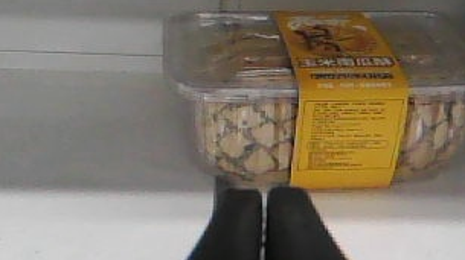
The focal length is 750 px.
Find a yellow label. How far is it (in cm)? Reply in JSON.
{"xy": [352, 102], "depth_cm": 48.3}
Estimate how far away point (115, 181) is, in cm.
53.6
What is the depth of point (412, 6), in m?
0.69
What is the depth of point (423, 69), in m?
0.51
